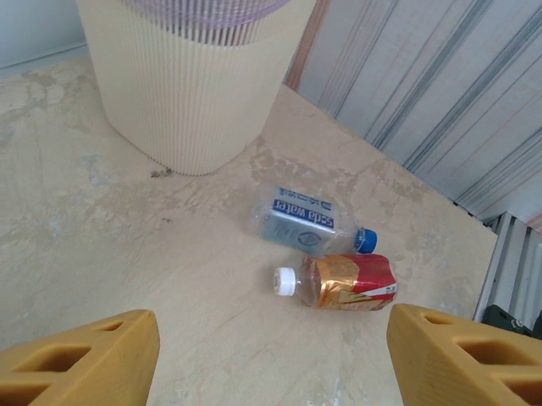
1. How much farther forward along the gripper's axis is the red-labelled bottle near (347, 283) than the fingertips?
~8.1 inches
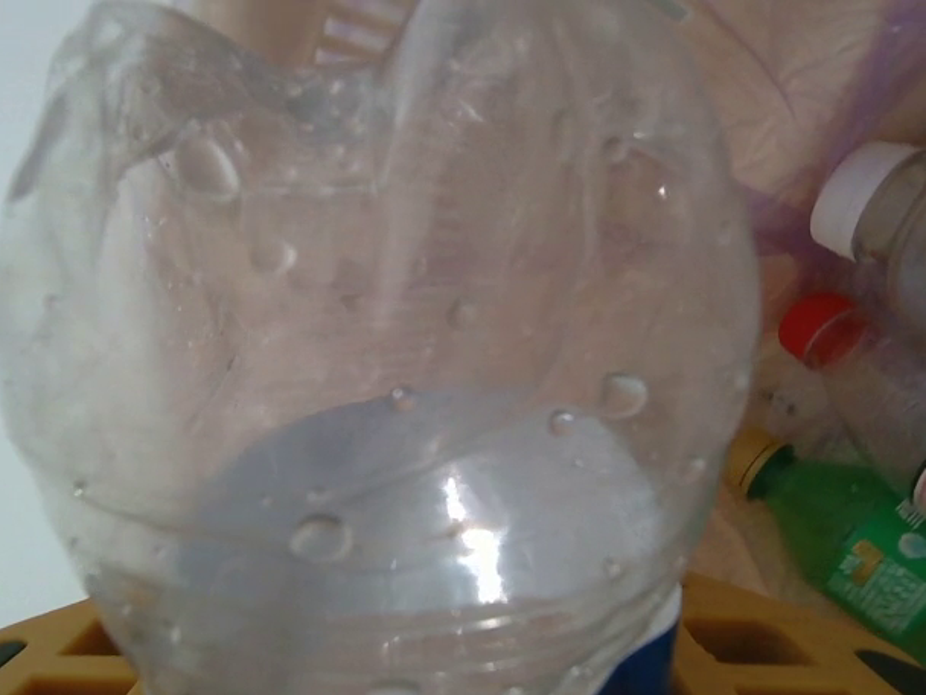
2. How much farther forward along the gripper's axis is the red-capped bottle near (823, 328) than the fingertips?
~6.7 inches
